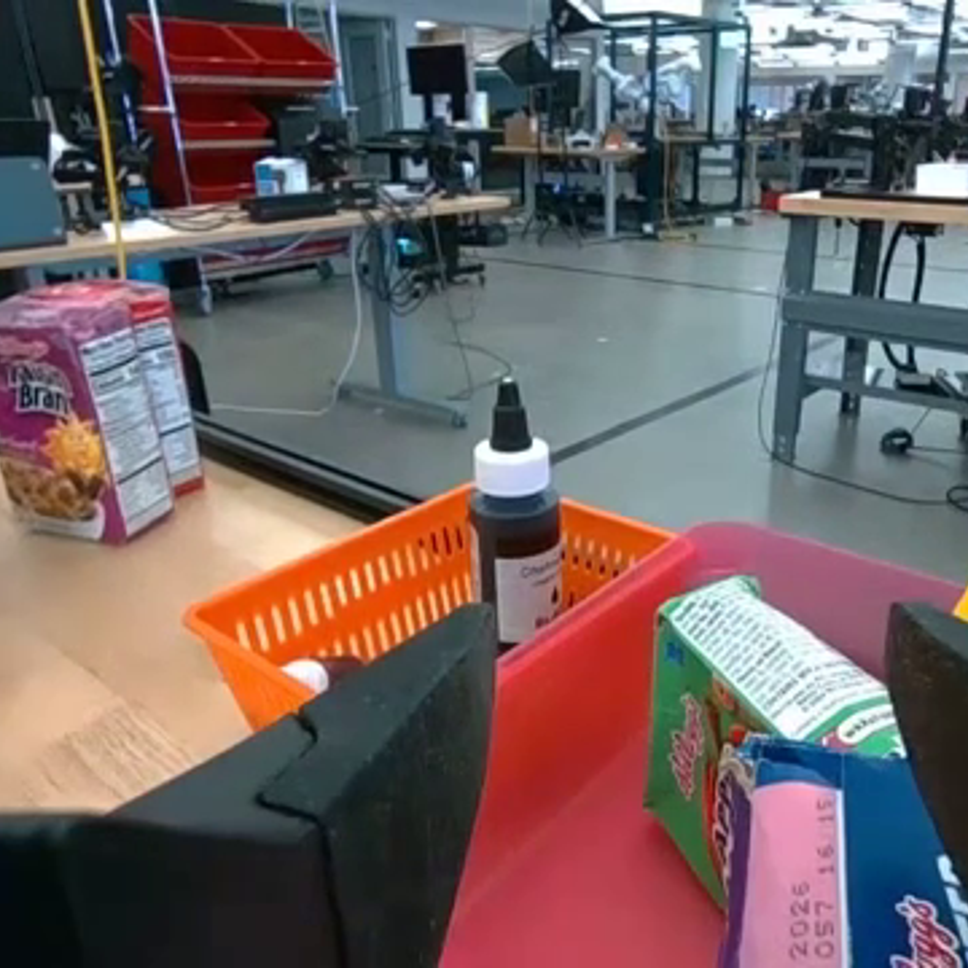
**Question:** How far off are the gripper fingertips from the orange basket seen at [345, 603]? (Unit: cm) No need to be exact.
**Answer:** 25

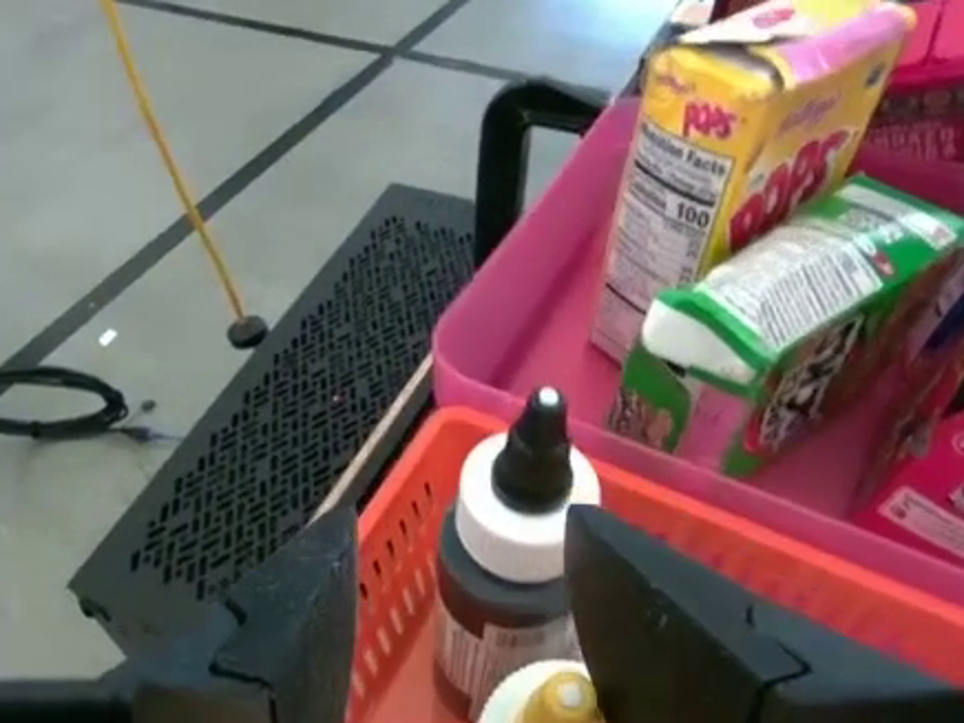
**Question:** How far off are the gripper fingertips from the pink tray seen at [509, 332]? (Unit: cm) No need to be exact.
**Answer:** 16

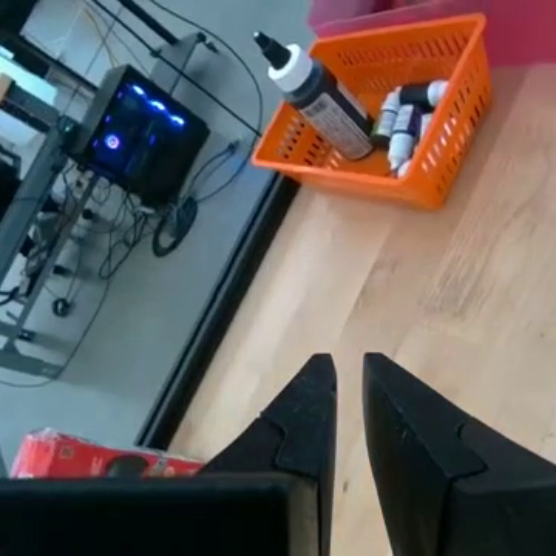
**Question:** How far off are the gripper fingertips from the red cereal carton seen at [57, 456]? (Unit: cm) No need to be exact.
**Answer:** 25

